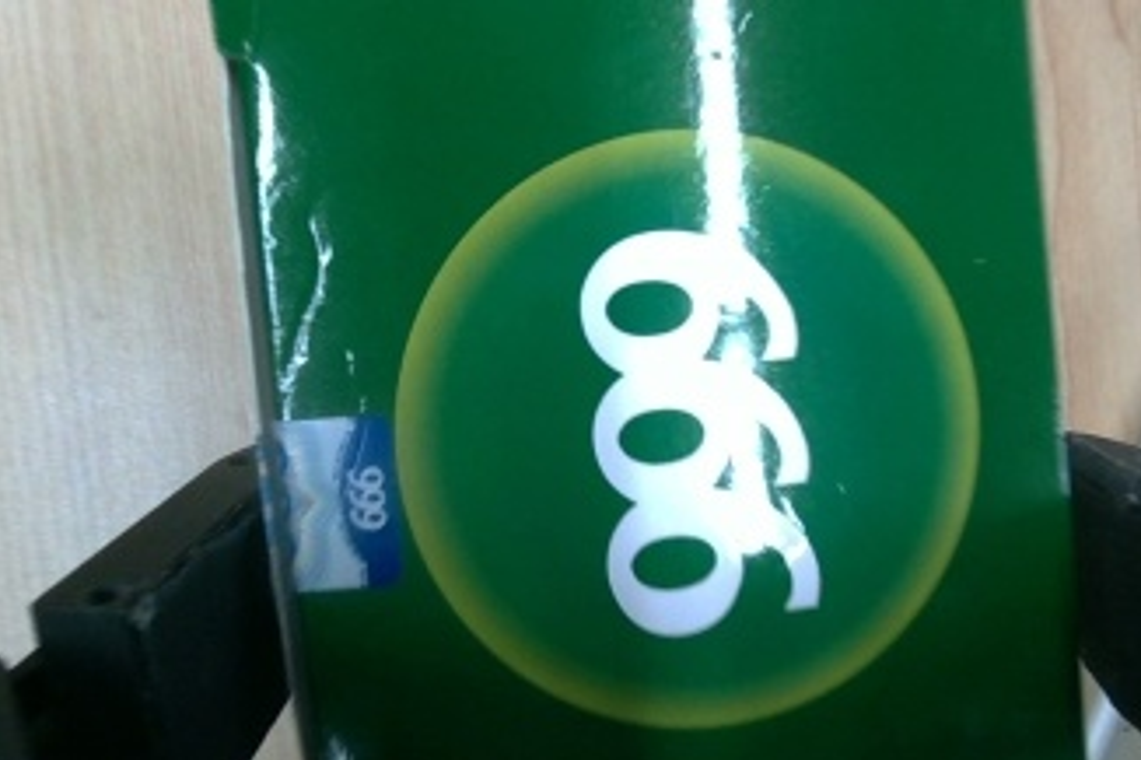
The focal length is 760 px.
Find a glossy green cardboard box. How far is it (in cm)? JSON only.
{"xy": [666, 471], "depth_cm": 6.9}
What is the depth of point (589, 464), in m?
0.068
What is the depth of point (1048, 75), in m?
0.152
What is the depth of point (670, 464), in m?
0.069
